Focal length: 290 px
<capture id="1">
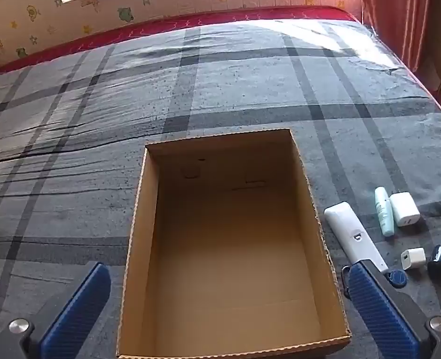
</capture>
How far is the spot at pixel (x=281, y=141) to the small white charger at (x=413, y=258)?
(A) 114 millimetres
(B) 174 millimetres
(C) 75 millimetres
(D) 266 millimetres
D
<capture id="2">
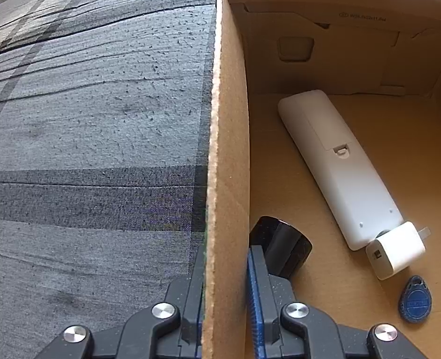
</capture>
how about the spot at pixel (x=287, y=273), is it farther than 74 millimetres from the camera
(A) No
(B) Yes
B
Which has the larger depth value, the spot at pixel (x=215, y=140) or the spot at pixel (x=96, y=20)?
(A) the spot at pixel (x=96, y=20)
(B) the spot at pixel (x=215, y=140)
A
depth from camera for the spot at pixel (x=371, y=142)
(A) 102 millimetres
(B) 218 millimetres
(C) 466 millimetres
B
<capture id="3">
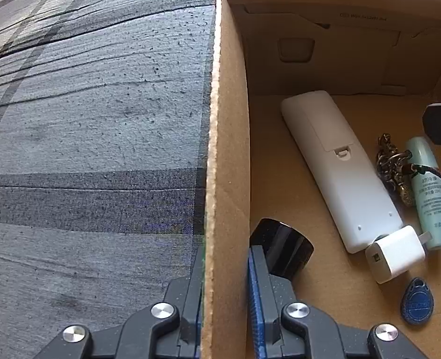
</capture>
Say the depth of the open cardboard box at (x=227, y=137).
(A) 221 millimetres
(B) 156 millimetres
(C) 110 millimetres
C
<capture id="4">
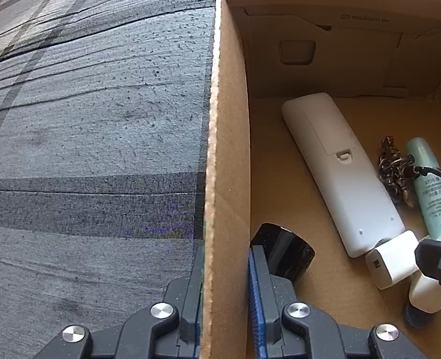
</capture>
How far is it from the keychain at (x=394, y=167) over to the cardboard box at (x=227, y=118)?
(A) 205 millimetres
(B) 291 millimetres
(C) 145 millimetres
C
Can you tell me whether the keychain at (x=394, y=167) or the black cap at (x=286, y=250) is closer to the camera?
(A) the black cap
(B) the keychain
A
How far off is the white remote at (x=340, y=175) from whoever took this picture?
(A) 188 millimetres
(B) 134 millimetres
A
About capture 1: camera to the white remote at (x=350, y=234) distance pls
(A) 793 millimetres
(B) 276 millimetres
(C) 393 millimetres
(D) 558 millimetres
C
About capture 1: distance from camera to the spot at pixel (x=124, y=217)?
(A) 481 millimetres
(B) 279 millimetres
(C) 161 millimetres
A
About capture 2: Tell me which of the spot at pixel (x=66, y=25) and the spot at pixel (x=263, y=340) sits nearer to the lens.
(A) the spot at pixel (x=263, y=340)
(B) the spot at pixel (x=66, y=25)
A
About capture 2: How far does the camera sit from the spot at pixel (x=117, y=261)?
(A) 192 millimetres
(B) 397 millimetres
A
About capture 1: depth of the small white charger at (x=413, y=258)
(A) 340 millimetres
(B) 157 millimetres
A
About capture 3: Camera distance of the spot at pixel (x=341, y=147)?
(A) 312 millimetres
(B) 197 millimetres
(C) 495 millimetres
B
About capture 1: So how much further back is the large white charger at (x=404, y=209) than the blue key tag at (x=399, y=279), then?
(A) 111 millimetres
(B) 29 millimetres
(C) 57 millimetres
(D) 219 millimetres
C
